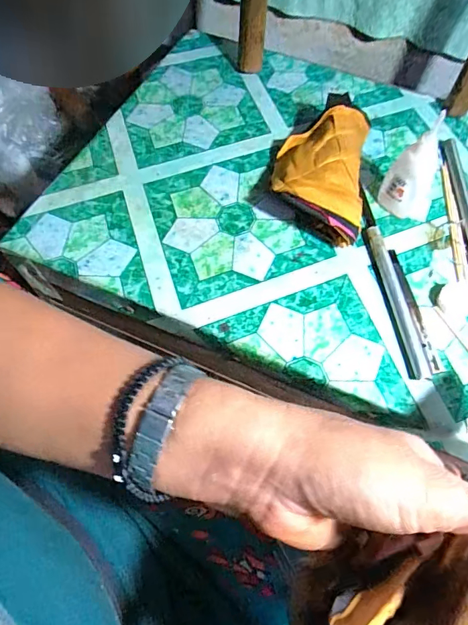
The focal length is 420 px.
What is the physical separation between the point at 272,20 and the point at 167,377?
1.904 ft

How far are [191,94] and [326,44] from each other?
9.06 inches

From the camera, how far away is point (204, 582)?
1.055 feet

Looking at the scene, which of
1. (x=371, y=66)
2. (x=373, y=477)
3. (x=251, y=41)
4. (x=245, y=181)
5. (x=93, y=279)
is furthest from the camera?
(x=371, y=66)

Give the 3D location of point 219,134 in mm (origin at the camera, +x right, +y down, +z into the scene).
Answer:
(-16, -199, 477)

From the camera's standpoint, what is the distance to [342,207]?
1.276 ft

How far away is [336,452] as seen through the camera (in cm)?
15.9

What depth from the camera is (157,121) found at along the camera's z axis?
0.486 meters

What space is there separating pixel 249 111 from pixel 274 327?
27.8 cm

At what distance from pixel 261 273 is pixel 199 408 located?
237 millimetres

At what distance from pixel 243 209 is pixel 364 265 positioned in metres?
0.134

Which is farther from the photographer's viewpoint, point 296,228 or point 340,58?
point 340,58

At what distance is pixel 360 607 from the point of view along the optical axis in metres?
0.181

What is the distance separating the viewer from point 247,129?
1.589ft

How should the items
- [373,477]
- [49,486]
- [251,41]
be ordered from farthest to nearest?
[251,41]
[49,486]
[373,477]

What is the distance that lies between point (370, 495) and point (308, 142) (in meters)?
0.372

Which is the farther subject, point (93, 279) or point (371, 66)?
point (371, 66)

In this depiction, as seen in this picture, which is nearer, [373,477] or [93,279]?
[373,477]

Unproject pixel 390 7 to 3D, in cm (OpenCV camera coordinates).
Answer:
(19.0, -36.8, 52.0)

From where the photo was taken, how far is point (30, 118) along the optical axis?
0.597 metres

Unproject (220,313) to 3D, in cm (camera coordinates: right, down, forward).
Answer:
(-1.2, 0.2, 37.4)

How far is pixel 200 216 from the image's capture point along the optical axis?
42.5cm

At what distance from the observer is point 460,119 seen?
19.63 inches
